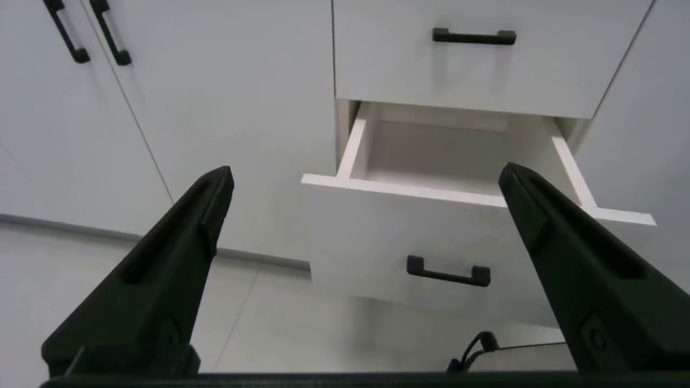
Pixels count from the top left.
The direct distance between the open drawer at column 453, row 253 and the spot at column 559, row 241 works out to 13.7 inches.
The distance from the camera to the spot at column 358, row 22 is 18.6 inches.
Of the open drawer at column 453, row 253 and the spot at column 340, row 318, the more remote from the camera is the spot at column 340, row 318.
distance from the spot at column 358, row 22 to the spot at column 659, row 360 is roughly 19.3 inches
